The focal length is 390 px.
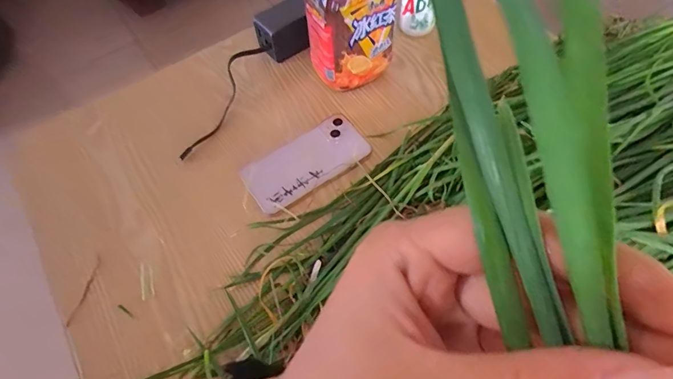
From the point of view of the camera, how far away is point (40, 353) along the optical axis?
724 mm

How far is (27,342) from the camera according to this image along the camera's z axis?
0.719m

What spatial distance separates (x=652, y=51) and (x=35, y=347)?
3.424 ft

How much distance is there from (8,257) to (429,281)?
30.68 inches

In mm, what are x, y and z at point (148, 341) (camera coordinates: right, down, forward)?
(-176, 142, 363)

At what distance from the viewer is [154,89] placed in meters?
0.508

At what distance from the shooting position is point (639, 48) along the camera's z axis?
0.415 metres

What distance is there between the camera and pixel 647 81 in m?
0.385

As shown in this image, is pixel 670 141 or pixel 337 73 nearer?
pixel 670 141

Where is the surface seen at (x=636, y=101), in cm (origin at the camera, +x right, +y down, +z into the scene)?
(29.0, -8.5, 37.5)

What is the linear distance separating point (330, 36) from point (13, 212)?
0.547 metres

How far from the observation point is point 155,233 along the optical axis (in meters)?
0.415

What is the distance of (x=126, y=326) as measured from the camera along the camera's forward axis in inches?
14.60

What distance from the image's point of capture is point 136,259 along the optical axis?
408mm

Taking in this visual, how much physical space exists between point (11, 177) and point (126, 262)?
0.297m

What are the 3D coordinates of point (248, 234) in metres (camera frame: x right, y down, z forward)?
(-0.094, 0.048, 0.416)

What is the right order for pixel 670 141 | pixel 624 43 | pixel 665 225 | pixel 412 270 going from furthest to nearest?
pixel 624 43
pixel 670 141
pixel 665 225
pixel 412 270

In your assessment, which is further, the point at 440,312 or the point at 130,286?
the point at 130,286

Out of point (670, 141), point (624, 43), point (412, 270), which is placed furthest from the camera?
point (624, 43)

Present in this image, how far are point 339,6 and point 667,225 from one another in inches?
13.79

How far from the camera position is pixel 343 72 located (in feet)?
1.590

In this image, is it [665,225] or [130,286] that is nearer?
[665,225]

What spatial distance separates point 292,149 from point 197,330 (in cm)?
21.9
